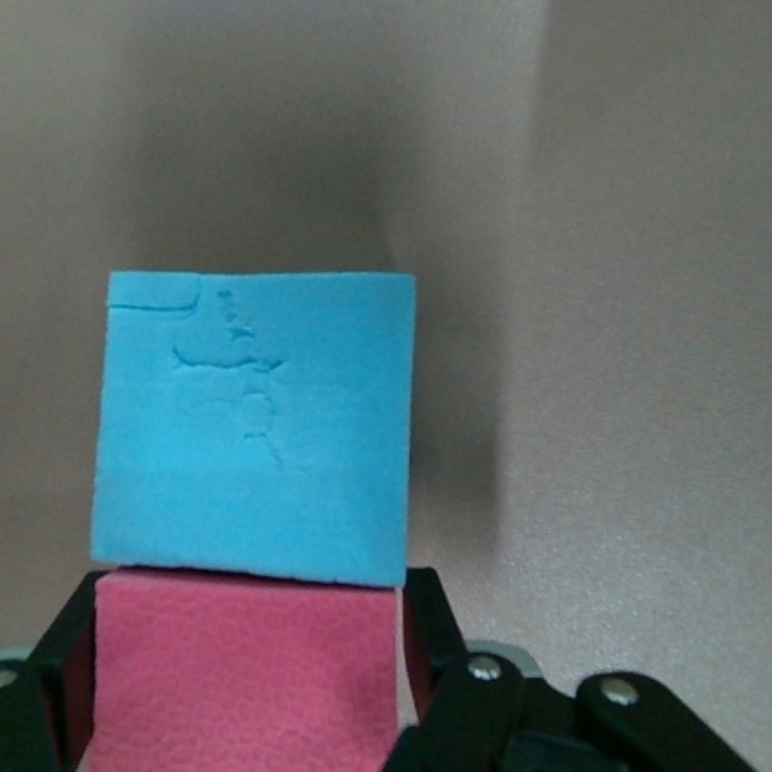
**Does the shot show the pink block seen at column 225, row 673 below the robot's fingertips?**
Yes.

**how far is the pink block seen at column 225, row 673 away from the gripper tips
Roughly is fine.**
0.04 m, roughly.

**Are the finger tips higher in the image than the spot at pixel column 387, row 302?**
No.

